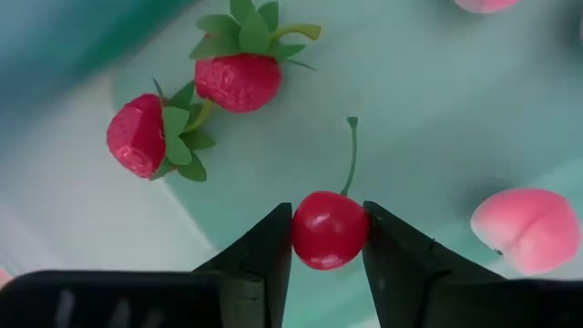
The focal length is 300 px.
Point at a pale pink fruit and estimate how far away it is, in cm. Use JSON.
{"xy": [525, 222], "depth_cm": 11.1}
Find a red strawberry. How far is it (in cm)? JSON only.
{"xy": [137, 144], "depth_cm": 10.5}
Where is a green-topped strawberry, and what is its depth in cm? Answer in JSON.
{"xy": [240, 53], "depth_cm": 10.1}
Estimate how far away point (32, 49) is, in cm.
12.5
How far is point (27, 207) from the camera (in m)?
0.151
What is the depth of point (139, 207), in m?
0.146
